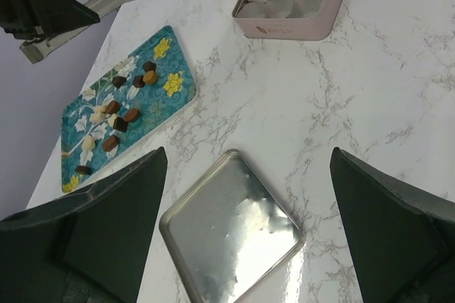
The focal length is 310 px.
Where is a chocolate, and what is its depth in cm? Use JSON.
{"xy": [111, 143], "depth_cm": 64.6}
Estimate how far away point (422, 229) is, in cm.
7.0
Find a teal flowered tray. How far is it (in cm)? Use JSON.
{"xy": [158, 101], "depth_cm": 65.2}
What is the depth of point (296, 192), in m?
0.433
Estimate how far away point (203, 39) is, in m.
0.680
